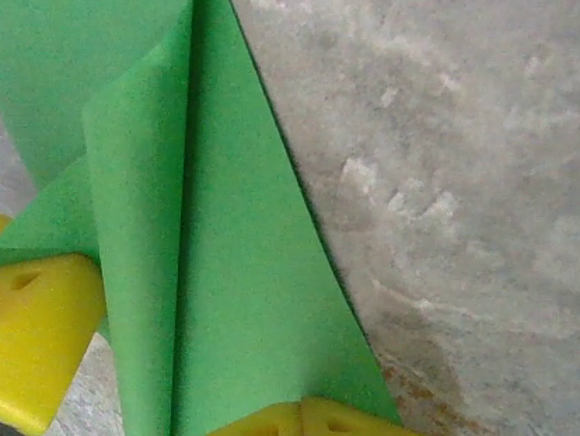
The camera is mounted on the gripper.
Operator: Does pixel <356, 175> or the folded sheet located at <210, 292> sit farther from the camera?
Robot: the folded sheet located at <210, 292>
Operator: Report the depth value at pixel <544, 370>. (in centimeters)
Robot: about 5.8 cm
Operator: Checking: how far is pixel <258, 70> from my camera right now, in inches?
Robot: about 2.9 in
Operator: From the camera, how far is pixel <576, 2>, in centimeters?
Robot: about 4.4 cm
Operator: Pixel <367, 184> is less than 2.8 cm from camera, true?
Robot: no
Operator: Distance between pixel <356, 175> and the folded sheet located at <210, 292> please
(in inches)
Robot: about 1.7 in
